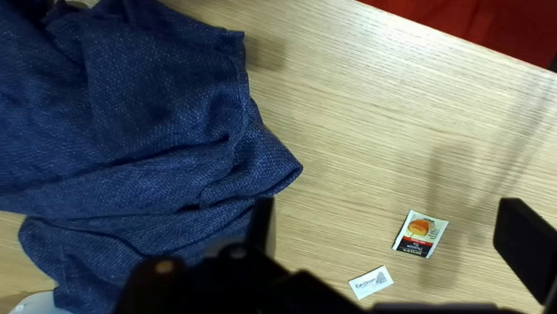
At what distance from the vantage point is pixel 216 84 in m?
0.407

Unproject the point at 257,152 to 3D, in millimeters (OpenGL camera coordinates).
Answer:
(-22, 4, -428)

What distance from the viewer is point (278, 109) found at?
48.9 centimetres

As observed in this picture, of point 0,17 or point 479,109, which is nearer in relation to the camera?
point 0,17

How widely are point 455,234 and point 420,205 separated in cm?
7.3

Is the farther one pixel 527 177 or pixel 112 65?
pixel 527 177

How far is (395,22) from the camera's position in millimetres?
446

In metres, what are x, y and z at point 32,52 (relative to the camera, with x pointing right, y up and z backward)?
(-0.238, 0.102, -0.421)

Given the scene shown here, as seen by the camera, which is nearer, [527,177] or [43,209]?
[43,209]

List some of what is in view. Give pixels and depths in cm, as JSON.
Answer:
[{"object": "blue cloth", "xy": [153, 115], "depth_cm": 40.6}]

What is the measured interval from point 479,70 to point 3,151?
529 mm

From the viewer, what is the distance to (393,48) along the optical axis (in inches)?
17.98

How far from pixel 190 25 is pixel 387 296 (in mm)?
455

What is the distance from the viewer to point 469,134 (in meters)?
0.493

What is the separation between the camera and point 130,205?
0.437 metres

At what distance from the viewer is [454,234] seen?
551 millimetres

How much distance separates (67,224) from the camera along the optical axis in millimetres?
491

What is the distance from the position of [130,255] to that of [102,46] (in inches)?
9.21
